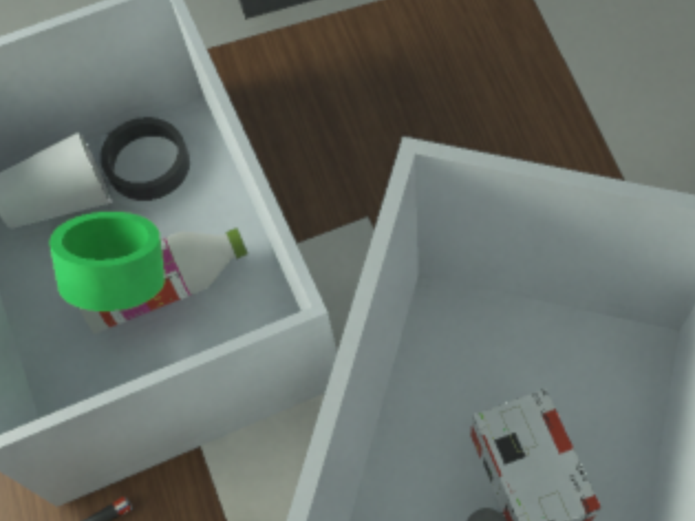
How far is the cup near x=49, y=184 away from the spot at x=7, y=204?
4.7 cm
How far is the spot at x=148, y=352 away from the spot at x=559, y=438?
42.2 cm
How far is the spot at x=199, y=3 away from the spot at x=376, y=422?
150.8 cm
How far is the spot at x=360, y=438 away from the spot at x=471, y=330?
18.9 cm
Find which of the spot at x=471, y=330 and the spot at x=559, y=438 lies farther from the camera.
the spot at x=471, y=330
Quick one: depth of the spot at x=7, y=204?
98.6 cm
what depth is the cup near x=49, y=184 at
98.6 cm
